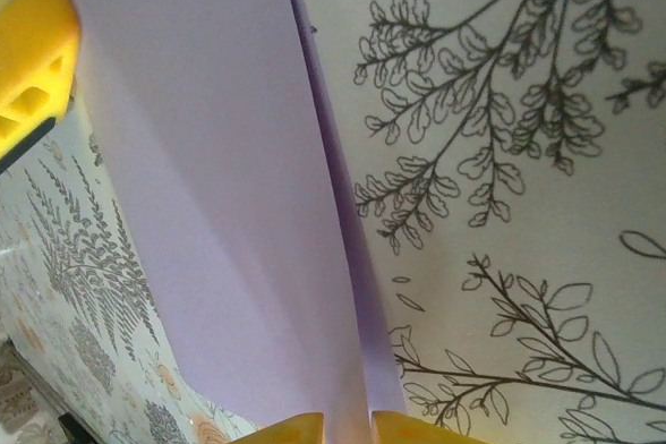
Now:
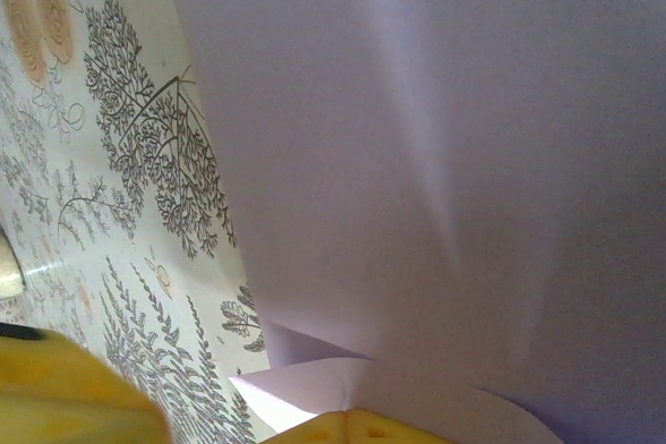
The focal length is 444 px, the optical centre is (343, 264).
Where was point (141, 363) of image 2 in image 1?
[69, 266]
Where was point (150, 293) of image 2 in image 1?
[55, 180]
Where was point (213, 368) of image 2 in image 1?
[102, 217]
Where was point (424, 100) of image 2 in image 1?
out of view
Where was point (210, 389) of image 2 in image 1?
[107, 243]
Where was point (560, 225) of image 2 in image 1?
out of view
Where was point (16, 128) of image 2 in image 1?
out of view
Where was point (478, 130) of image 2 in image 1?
out of view
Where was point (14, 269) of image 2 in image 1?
out of view
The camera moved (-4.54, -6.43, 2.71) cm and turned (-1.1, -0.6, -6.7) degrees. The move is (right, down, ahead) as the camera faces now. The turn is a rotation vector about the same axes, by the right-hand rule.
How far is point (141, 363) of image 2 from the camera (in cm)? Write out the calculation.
Match in image 1: (69, 266)
Lens distortion: small
Without the rotation = (69, 266) rotated by (1.1, 0.6, 6.7) degrees = (77, 226)
Disparity in y = 226 - 363 = -137 px
Pixels from centre = 226 - 264 = -38 px
Depth = (focal length × move down - pixels from centre × move ahead) / disparity = (444 × (-6.43) - (-38) × 2.71) / (-137) = (-2854.92 - (-102.98)) / (-137) = -2751.94 / (-137) = 20.1 cm
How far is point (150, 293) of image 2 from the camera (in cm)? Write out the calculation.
Match in image 1: (55, 180)
Lens distortion: small
Without the rotation = (55, 180) rotated by (1.1, 0.6, 6.7) degrees = (72, 139)
Disparity in y = 139 - 293 = -154 px
Pixels from centre = 139 - 264 = -125 px
Depth = (focal length × move down - pixels from centre × move ahead) / disparity = (444 × (-6.43) - (-125) × 2.71) / (-154) = (-2854.92 - (-338.75)) / (-154) = -2516.17 / (-154) = 16.3 cm
